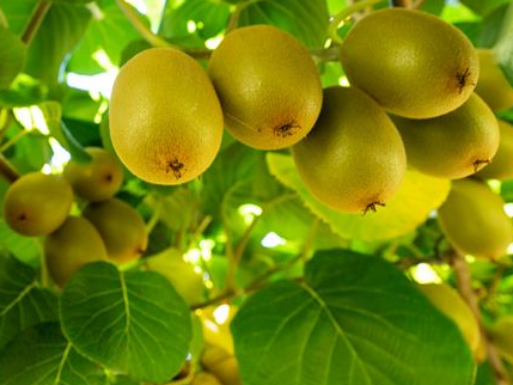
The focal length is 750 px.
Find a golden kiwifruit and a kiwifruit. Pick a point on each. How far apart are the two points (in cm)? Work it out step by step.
Golden kiwifruit: pixel (165, 117), depth ≈ 32.3 cm
Kiwifruit: pixel (410, 62), depth ≈ 34.5 cm
Difference across the image ≈ 11.6 cm
Depth difference = 34.5 - 32.3 = 2.2 cm
Total distance = √(difference across the image² + depth difference²) = √(11.6² + 2.2²) = 11.8 cm
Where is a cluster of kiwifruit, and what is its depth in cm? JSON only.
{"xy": [335, 123], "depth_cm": 36.1}
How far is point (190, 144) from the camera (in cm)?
32.4
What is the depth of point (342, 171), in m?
0.356
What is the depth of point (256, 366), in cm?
47.9
